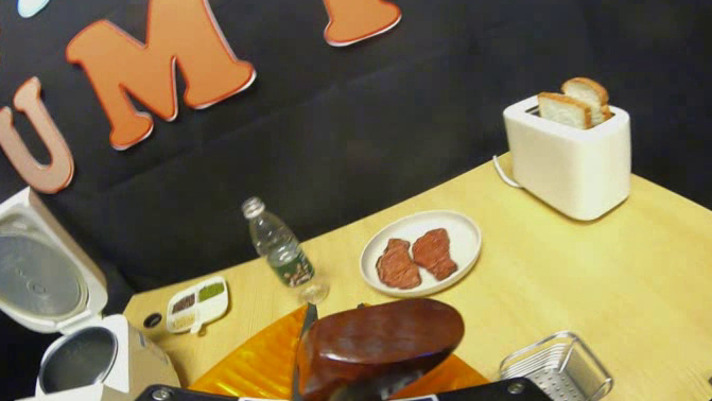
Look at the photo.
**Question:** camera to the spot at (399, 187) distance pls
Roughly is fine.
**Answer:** The depth is 77 cm.

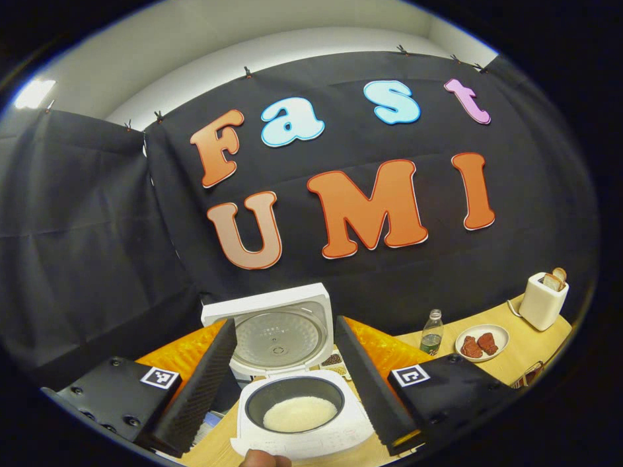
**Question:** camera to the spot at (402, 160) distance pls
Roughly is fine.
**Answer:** The depth is 61 cm.

